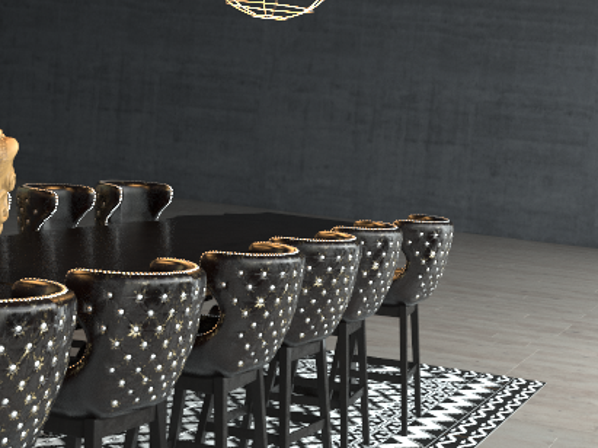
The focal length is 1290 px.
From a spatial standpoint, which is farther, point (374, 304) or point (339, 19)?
point (339, 19)

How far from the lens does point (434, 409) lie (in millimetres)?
7121

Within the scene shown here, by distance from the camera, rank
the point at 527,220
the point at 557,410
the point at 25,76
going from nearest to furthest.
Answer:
1. the point at 557,410
2. the point at 527,220
3. the point at 25,76

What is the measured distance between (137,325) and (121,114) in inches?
666

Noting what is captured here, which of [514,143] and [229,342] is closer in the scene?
[229,342]

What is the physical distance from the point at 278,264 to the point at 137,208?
3.03 m

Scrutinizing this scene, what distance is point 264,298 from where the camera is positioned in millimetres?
4444

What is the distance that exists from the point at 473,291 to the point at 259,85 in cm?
813

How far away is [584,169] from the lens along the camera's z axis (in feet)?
58.2

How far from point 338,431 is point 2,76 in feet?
51.8

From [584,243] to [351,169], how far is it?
142 inches

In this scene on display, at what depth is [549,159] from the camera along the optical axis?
17.9 meters

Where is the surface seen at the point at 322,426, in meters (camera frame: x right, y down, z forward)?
(0.10, 0.86, 5.46)

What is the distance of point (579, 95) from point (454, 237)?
268cm

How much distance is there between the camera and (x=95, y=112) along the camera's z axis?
67.5ft

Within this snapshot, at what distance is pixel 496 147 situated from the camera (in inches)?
717

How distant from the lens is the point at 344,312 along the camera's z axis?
5.77m

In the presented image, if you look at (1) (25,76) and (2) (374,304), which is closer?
(2) (374,304)

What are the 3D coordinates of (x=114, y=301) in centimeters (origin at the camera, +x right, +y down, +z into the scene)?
(-51, 22, 371)

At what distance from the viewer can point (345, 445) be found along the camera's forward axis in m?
5.81

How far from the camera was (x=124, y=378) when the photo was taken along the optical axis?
378cm

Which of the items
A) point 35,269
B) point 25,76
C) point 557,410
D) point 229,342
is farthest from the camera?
point 25,76

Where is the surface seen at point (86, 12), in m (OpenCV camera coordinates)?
(-3.25, -3.28, 20.53)
